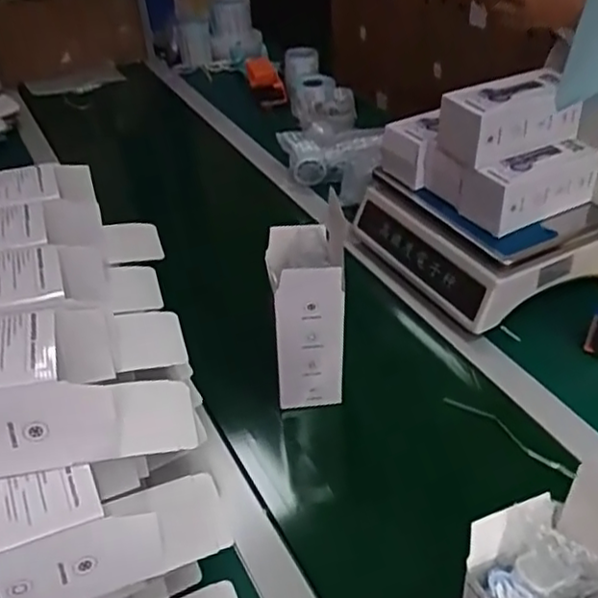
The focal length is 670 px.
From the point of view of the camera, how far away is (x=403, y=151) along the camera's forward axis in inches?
34.83

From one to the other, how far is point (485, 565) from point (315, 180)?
2.646 feet

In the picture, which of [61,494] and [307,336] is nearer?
[61,494]

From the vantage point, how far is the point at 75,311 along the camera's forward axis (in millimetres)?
480

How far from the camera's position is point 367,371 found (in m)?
0.95

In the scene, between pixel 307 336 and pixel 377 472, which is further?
pixel 377 472

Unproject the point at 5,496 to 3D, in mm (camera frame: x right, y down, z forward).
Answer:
(-189, 127, 435)

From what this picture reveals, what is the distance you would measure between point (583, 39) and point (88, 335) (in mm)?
367

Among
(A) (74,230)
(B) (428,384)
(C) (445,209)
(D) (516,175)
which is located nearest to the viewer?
(A) (74,230)

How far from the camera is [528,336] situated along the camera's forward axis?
0.84m

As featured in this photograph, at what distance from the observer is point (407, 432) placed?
1.00 m

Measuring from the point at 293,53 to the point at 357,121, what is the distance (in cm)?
20.7

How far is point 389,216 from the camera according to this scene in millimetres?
914

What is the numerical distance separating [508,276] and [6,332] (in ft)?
1.81

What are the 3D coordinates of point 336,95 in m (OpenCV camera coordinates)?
(0.073, -0.401, 1.322)

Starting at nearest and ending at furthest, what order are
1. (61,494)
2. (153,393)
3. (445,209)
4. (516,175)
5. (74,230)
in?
(61,494) < (153,393) < (74,230) < (516,175) < (445,209)

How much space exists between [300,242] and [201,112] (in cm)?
77.1

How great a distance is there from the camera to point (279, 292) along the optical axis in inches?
25.98

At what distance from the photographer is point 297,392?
2.450ft

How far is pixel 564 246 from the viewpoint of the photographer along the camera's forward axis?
32.11 inches

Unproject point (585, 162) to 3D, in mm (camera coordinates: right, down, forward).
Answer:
(348, -165, 810)

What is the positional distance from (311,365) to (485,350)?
0.24 meters
